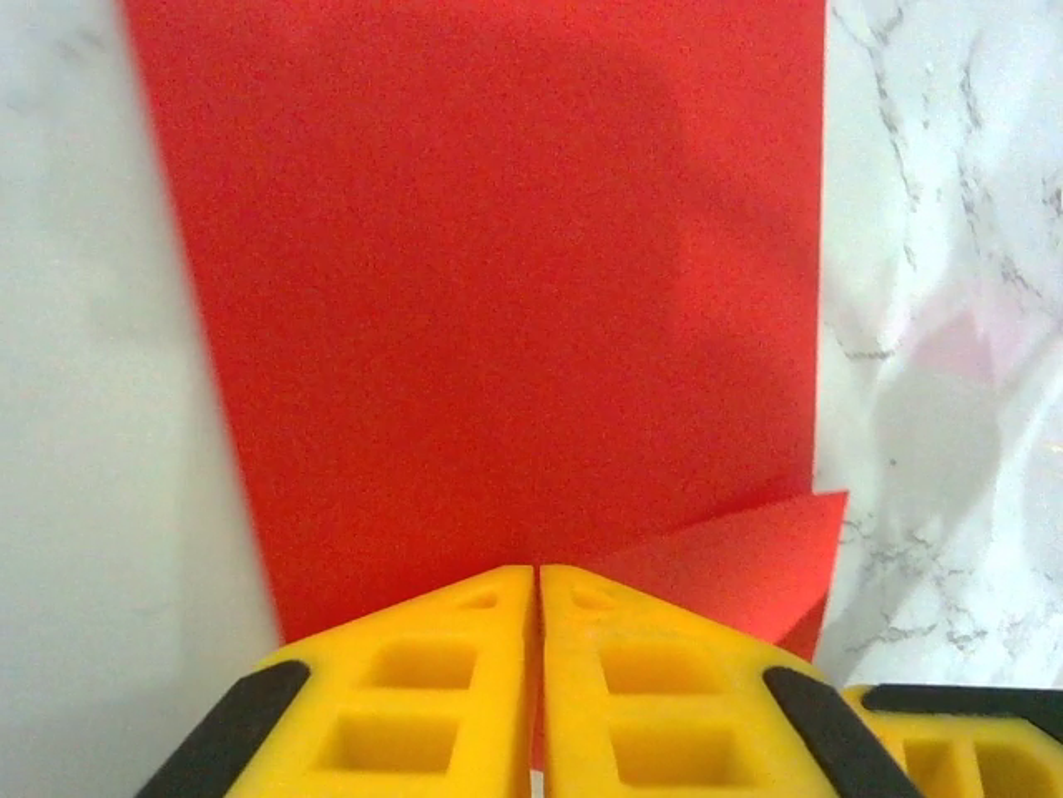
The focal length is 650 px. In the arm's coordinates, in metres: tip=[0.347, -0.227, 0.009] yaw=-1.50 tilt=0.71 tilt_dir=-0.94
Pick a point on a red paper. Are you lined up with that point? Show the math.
Red paper: pixel (504, 236)
Where the gripper would land if it went straight down: (535, 599)
Gap right in the image ≈ -0.006 m
Gap up in the image ≈ 0.051 m
Image right, in the arm's axes = (cos(yaw), sin(yaw)) = (cos(-1.50), sin(-1.50)) = (0.071, -0.997)
Image up, in the arm's axes = (-sin(yaw), cos(yaw)) = (0.997, 0.071)
Move = gap right × image right + gap up × image up = -0.006 × (0.071, -0.997) + 0.051 × (0.997, 0.071) = (0.050, 0.010) m
Target = tip + move = (0.347, -0.227) + (0.050, 0.010) = (0.397, -0.217) m
Length of the move = √(0.050² + 0.010²) = 0.051 m
Lined up (within 0.02 m)? 0.051 ≥ 0.02, so no
